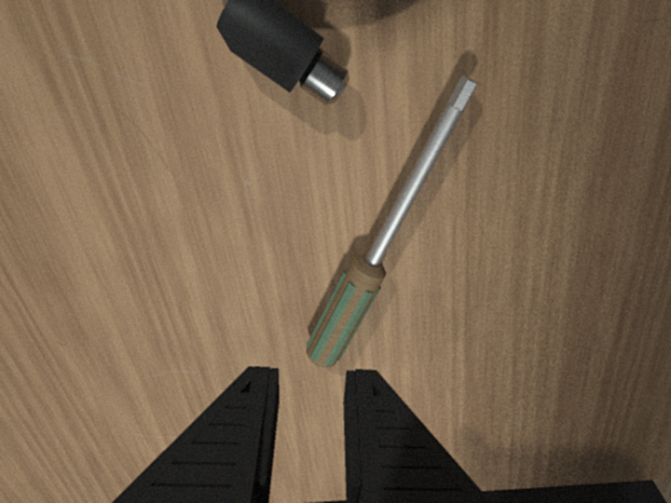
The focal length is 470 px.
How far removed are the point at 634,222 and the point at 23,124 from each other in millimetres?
243

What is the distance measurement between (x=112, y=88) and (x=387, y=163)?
10.4 centimetres

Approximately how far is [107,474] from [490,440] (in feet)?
0.740

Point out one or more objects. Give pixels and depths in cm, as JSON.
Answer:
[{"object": "screwdriver", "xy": [369, 266], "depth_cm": 19.3}, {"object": "plug", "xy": [281, 47], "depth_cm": 14.4}]

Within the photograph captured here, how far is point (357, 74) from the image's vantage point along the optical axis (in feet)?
0.550

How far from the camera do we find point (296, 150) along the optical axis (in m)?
0.182

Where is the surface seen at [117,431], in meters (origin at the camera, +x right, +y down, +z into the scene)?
(-0.121, 0.100, 0.264)

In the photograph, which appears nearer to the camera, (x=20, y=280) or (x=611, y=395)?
(x=20, y=280)

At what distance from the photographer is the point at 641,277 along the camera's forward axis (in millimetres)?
210

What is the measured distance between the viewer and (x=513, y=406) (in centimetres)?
25.2

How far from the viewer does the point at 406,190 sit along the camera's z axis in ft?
0.584

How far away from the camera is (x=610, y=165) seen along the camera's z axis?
7.24 inches

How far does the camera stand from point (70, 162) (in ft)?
0.607

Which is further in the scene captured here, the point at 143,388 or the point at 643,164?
the point at 143,388

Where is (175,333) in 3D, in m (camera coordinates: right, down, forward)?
(-0.077, 0.039, 0.228)

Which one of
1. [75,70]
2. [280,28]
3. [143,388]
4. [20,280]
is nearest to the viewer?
[280,28]

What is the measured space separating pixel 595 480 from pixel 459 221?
0.202 metres

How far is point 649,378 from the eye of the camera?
0.792 ft
